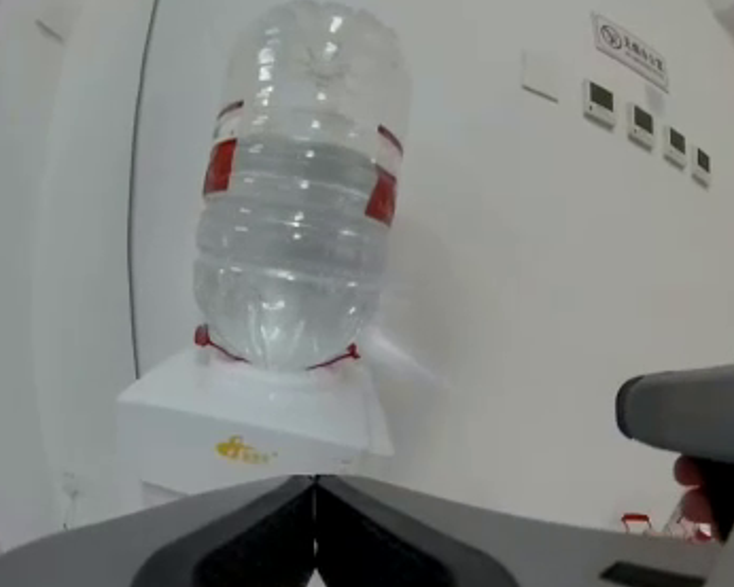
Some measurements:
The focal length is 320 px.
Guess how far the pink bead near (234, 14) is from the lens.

The camera can't see the pink bead from here.

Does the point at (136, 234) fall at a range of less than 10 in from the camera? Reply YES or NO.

NO

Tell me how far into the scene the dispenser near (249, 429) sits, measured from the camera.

11.2 in

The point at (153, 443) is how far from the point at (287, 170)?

12.7 in

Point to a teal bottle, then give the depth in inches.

No teal bottle in view, so I can't say.

